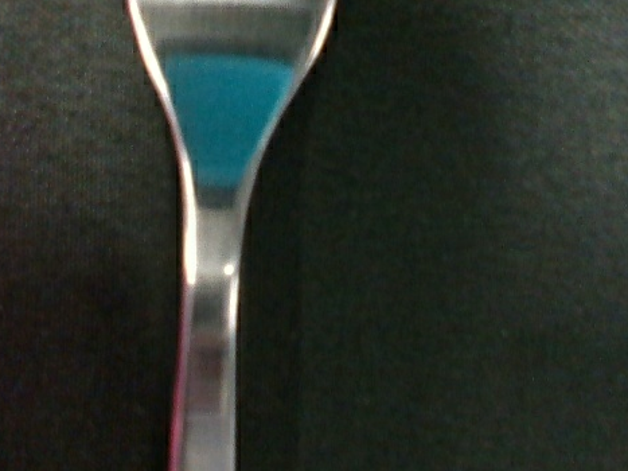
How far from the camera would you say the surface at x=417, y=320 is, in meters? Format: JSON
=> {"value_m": 0.098}
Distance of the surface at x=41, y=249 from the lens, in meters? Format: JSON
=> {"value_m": 0.100}
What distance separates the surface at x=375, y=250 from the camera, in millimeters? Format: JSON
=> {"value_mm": 98}
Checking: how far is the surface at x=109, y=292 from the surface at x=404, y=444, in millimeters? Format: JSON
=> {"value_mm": 40}
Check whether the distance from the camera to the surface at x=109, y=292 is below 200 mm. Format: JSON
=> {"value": true}
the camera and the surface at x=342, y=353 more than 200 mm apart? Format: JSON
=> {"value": false}
